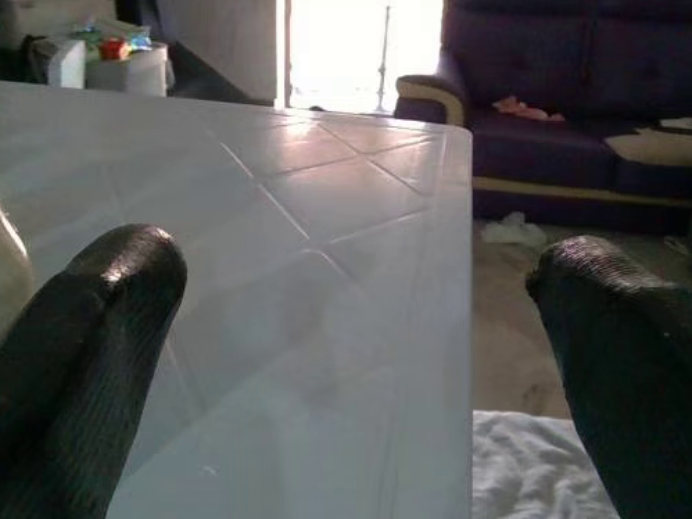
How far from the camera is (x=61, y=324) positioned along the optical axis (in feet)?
0.211

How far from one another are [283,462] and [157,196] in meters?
0.268

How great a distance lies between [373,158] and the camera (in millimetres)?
514

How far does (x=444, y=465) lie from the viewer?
8.58 inches

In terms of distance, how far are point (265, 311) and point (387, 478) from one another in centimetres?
11.6

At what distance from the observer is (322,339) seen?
0.917 feet

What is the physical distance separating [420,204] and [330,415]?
23.3 cm

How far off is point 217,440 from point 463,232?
0.235 m

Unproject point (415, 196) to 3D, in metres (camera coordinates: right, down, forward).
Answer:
(0.053, -0.050, 0.446)

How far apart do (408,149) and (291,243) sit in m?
0.227

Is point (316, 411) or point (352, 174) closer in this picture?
point (316, 411)

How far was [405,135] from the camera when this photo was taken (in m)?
0.581

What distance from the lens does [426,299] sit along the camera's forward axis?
317mm

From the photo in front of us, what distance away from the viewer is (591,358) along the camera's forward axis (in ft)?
0.283

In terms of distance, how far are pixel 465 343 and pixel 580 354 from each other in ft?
0.651

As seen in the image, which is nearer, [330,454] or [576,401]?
[576,401]

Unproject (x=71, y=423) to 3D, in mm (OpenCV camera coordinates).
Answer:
(-30, 18, 60)

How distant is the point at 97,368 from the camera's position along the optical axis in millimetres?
65

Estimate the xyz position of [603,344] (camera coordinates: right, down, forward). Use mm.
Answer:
(36, 12, 83)

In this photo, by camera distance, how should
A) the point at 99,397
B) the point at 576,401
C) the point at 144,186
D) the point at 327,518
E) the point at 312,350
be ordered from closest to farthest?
the point at 99,397, the point at 576,401, the point at 327,518, the point at 312,350, the point at 144,186

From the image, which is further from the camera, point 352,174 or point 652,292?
point 352,174

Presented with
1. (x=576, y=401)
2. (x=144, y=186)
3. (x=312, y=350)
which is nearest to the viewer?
(x=576, y=401)

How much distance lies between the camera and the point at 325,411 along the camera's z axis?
0.778 feet
